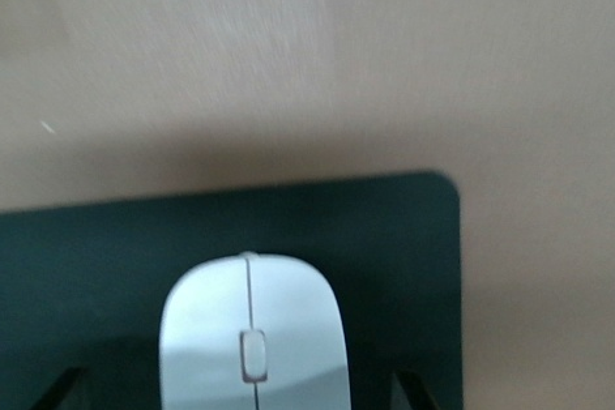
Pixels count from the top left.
Laterally, the white mouse at pixel (252, 351) lies away from the gripper tips by 0.3 centimetres right.
Viewed through the wrist-mounted camera, the white mouse at pixel (252, 351) is displaced vertically from the gripper's boresight by 1.3 centimetres up.
The distance between the lens and the white mouse at pixel (252, 351) is 15.7 centimetres.
